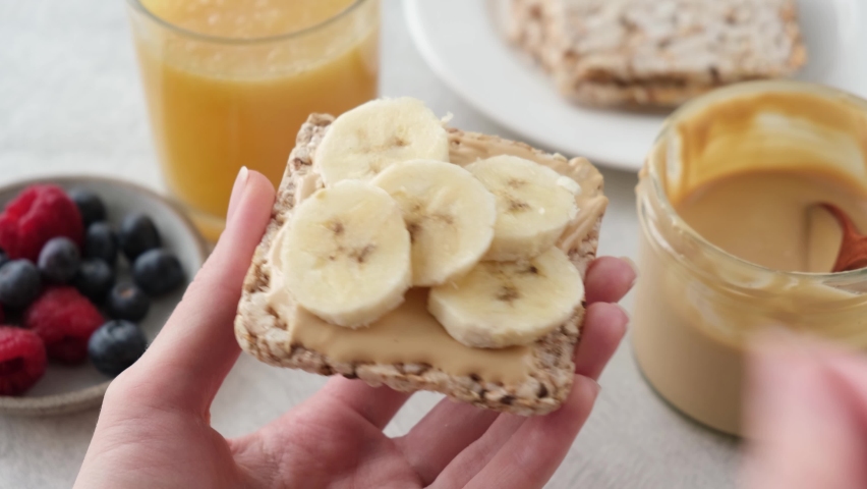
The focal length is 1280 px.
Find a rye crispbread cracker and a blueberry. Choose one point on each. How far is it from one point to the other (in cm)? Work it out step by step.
Rye crispbread cracker: pixel (412, 377), depth: about 26.9 cm
Blueberry: pixel (116, 346), depth: about 34.4 cm
Gap across the image: about 8.1 cm
Depth gap = 34.4 - 26.9 = 7.5 cm
Total distance = sqrt(gap across the image^2 + depth gap^2) = sqrt(8.1^2 + 7.5^2) = 11.0 cm
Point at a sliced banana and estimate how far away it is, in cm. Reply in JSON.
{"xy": [509, 301], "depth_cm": 27.6}
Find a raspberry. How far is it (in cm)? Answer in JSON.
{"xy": [63, 323], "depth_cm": 35.0}
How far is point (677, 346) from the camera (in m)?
0.334
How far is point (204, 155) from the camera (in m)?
0.379
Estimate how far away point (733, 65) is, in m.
0.420
